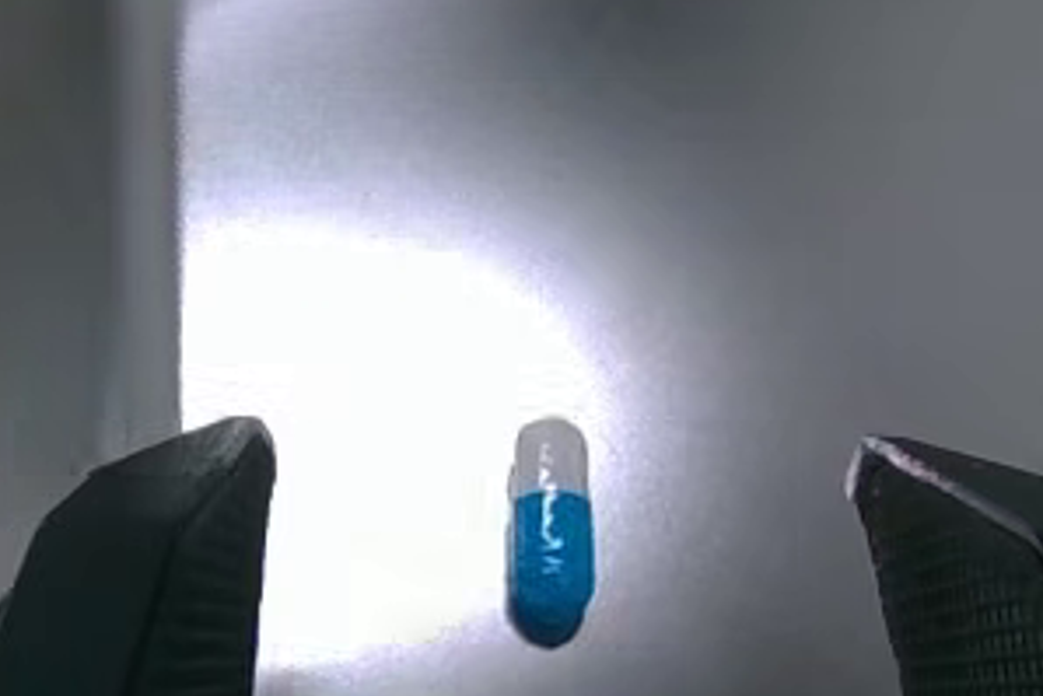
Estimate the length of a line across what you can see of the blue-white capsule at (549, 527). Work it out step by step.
True span: about 2.3 cm
Endpoints: (549, 417), (549, 648)
Span in the image = 648 - 417 = 231 px
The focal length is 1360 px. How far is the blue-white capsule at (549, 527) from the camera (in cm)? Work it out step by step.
Distance from the camera = focal length * true span / span in the image = 1360 * 2.3 / 231 = 13.5 cm
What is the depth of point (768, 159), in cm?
15.3
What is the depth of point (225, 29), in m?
0.154
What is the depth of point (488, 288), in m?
0.142
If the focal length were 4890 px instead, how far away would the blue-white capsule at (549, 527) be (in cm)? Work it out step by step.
Distance from the camera = focal length * true span / span in the image = 4890 * 2.3 / 231 = 48.7 cm
